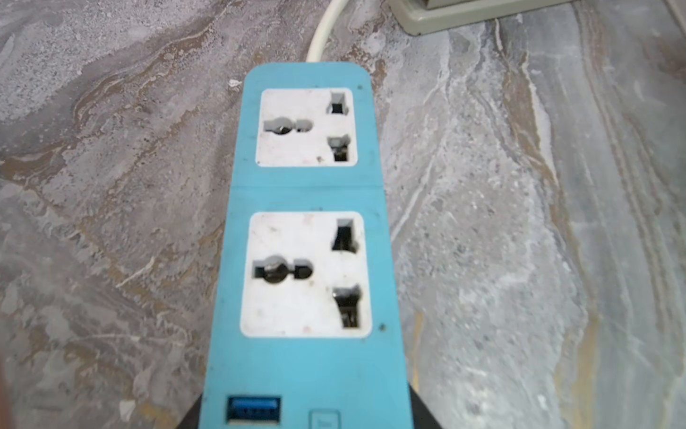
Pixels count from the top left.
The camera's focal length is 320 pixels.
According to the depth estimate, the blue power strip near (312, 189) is 0.10 m from the camera.
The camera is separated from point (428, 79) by 0.17 m.
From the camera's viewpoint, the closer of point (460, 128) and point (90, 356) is point (90, 356).
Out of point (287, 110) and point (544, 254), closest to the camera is point (287, 110).
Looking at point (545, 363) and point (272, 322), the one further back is point (545, 363).
